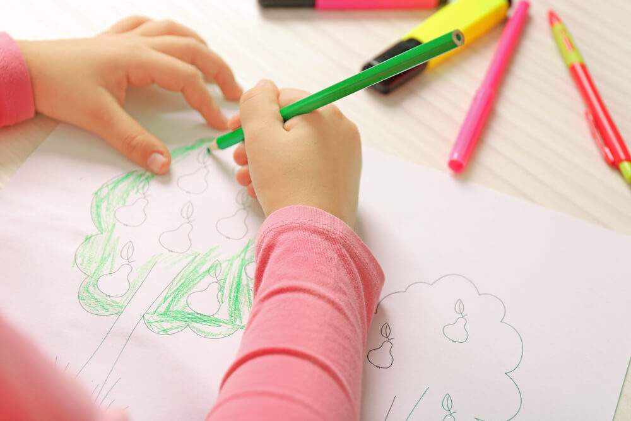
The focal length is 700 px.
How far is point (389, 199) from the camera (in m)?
0.395
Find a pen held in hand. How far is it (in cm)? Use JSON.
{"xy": [357, 83], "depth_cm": 34.4}
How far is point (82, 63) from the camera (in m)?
0.399
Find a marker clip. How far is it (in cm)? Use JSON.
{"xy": [599, 139], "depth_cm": 42.6}
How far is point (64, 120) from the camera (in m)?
0.404
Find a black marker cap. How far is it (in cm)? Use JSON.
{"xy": [401, 76], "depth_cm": 44.0}
